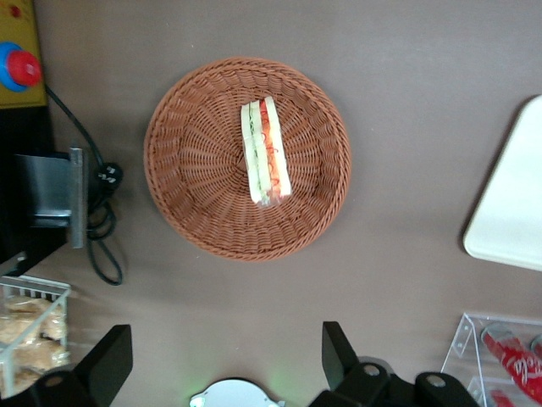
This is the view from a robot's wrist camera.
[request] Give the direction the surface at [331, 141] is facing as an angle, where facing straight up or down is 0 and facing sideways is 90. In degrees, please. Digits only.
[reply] 62
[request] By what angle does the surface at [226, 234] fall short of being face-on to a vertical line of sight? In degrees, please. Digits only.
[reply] 52
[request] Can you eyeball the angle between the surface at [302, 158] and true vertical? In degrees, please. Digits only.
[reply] 84
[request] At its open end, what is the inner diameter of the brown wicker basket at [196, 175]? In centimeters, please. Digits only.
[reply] 27.3
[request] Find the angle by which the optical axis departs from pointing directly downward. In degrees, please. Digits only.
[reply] 20
